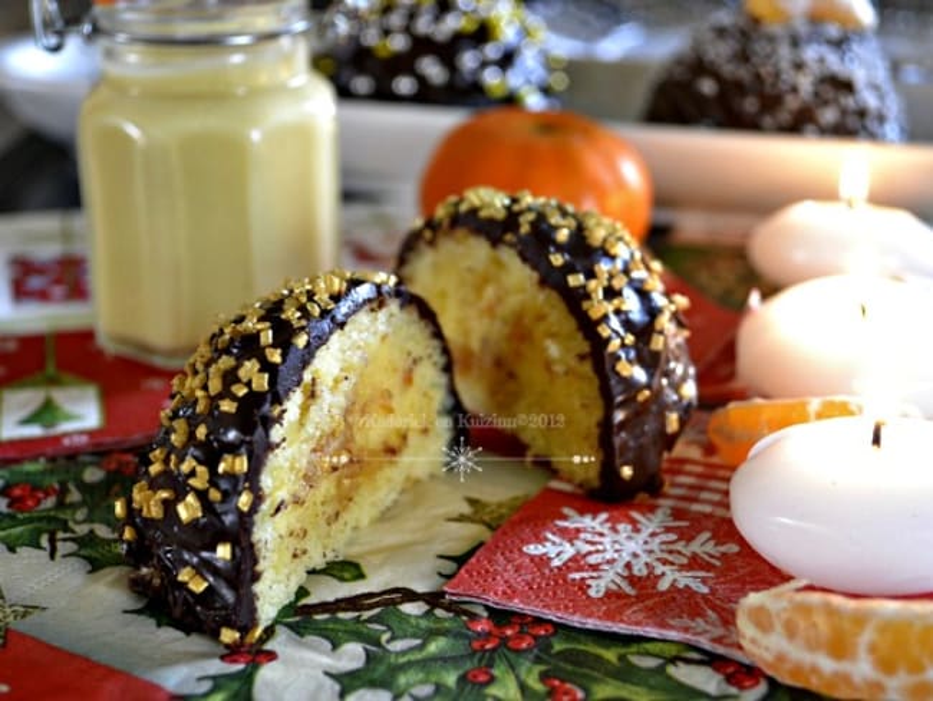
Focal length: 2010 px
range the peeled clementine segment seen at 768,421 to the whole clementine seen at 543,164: 13.7cm.
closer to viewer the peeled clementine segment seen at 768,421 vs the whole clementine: The peeled clementine segment.
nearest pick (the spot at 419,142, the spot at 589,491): The spot at 589,491.
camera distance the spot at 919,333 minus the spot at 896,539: 6.7cm.
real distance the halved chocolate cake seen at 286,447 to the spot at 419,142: 22.5cm.
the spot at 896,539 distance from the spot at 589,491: 8.3cm.
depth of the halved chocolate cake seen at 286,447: 38.4cm.
